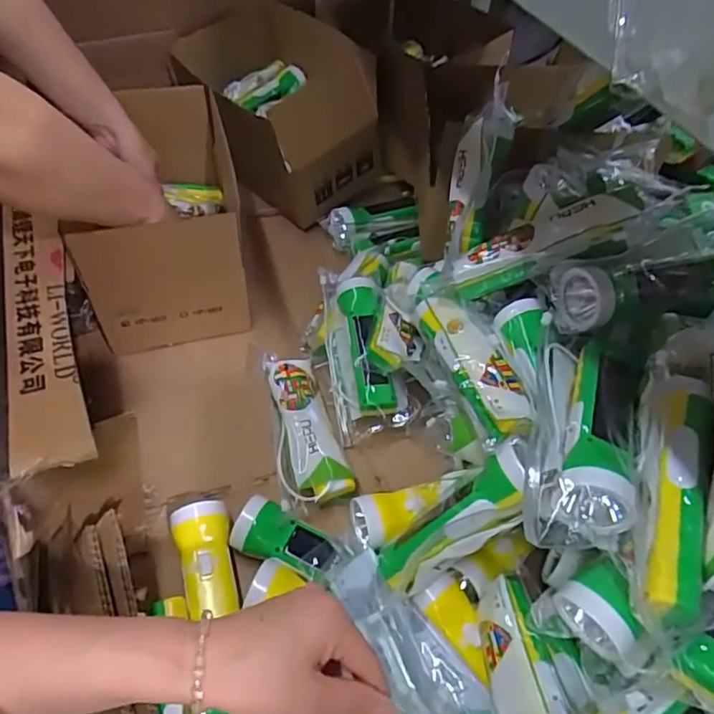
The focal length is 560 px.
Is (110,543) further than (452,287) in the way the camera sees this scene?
No

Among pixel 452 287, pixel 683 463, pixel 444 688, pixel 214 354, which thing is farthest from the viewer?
pixel 214 354

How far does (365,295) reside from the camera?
0.66 m

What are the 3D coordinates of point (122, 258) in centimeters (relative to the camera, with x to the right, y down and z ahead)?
(-24.5, -10.3, 58.5)

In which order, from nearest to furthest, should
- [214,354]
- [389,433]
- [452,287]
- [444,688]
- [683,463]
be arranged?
1. [683,463]
2. [444,688]
3. [452,287]
4. [389,433]
5. [214,354]

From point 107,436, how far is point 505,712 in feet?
1.18

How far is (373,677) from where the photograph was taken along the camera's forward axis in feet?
1.07

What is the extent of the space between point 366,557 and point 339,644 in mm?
190

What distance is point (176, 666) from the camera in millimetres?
290

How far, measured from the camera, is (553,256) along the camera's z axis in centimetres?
47.7

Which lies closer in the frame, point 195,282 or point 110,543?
point 110,543

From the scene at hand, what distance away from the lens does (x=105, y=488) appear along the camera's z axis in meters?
0.49

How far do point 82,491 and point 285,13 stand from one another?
2.014 ft

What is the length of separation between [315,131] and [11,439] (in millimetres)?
523

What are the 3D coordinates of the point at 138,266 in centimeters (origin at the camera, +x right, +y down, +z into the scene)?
(-23.4, -9.7, 60.0)

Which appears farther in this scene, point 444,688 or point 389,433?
point 389,433

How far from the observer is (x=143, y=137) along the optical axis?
747mm

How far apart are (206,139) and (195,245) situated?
213 millimetres

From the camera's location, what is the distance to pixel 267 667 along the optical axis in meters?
0.29

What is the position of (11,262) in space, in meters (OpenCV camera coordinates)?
(-0.329, -0.090, 0.532)

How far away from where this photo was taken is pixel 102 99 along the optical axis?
0.66m

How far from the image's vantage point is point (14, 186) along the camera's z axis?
41.7 centimetres

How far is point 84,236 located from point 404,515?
41.4cm
